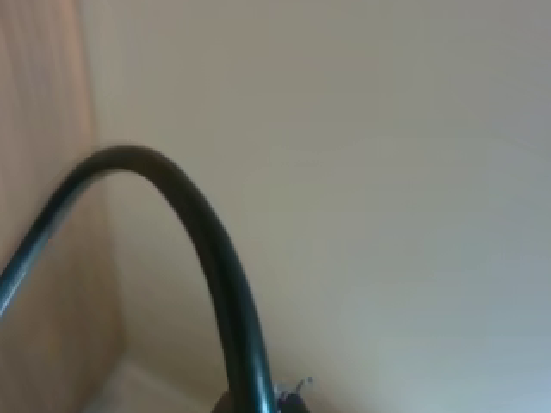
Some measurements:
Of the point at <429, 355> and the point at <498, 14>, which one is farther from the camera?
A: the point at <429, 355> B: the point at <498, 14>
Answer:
A
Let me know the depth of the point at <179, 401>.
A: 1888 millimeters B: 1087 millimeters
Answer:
B
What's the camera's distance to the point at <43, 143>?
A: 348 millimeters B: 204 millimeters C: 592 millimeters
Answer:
C
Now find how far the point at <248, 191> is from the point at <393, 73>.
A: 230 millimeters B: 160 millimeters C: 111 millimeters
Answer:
A
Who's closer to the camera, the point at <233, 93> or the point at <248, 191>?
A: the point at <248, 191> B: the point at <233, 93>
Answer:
B
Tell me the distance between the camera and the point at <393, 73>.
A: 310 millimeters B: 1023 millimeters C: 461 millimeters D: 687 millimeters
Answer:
C
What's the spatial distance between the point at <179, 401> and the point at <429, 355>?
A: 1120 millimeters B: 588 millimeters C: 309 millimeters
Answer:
B
